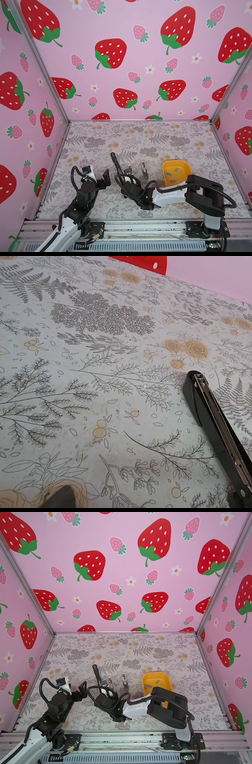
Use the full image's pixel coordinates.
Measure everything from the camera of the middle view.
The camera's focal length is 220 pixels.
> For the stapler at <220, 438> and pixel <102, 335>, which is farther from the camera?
I'd go with pixel <102, 335>.
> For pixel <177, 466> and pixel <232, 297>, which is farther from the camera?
I'd go with pixel <232, 297>.
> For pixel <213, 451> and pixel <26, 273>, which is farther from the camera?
I'd go with pixel <26, 273>.
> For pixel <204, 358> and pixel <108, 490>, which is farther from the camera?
I'd go with pixel <204, 358>.
